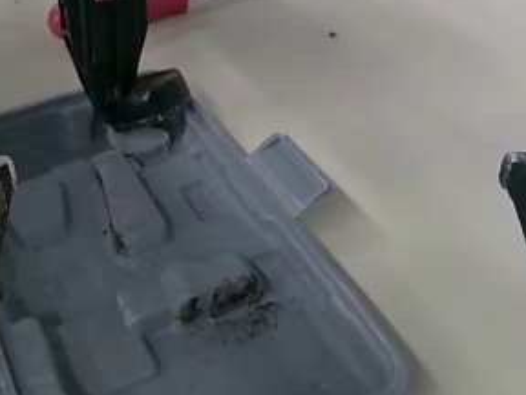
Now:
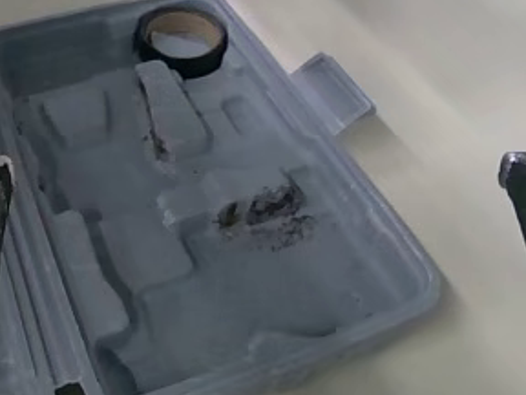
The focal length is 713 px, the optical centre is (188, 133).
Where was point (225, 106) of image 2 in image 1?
[185, 193]
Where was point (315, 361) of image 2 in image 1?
out of view
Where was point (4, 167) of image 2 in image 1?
on the gripper
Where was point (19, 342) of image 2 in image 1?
out of view
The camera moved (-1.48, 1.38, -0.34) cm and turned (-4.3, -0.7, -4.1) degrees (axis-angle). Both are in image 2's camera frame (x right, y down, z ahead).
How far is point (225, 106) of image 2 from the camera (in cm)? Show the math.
Match in image 1: (185, 193)
Lens distortion: small
Without the rotation = (185, 193) rotated by (4.3, 0.7, 4.1) degrees = (191, 139)
Parallax in x = 191 - 225 = -34 px
Pixels from centre = 191 - 188 = 3 px
Depth = (focal length * move right - pixels from centre * move ahead) / parallax = (713 * (-1.48) - 3 * (-0.34)) / (-34) = (-1055.24 - (-1.02)) / (-34) = -1054.22 / (-34) = 31.0 cm
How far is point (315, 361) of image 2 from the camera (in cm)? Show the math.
Match in image 1: out of view, so can't triangulate
Estimated depth: about 21.4 cm
